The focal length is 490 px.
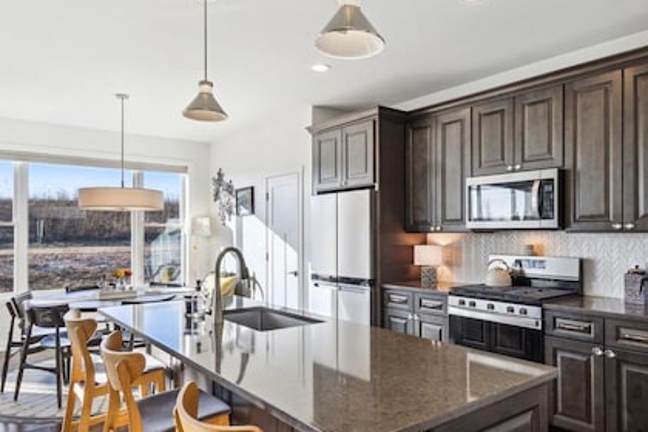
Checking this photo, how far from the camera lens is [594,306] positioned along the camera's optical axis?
2.88 m

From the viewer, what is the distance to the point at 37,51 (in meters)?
3.73

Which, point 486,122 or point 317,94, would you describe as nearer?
point 486,122

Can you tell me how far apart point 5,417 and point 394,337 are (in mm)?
3179

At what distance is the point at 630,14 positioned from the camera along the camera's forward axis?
2.94 m

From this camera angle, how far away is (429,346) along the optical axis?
1.92 metres

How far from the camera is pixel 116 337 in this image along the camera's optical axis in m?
2.11

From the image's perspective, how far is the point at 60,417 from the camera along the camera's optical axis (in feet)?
11.8

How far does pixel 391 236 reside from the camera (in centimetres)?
429

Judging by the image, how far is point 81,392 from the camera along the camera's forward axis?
2.64 meters

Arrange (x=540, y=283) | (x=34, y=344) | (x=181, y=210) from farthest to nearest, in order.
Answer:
(x=181, y=210), (x=34, y=344), (x=540, y=283)

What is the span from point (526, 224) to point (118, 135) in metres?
5.44

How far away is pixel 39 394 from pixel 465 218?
151 inches

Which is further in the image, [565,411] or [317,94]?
[317,94]

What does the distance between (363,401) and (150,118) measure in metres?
5.30

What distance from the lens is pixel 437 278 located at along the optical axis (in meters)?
4.37

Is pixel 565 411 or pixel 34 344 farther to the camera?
pixel 34 344

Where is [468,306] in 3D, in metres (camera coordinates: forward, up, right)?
(3.43, -0.65, 1.04)

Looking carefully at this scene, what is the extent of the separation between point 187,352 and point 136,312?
1038 mm

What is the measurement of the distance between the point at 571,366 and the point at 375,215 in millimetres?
1946

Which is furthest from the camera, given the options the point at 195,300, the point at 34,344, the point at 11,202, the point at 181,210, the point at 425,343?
the point at 181,210

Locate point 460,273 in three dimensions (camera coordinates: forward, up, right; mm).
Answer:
(4291, -524, 1231)

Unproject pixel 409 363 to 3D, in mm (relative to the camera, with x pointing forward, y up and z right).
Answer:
(1660, -516, 301)
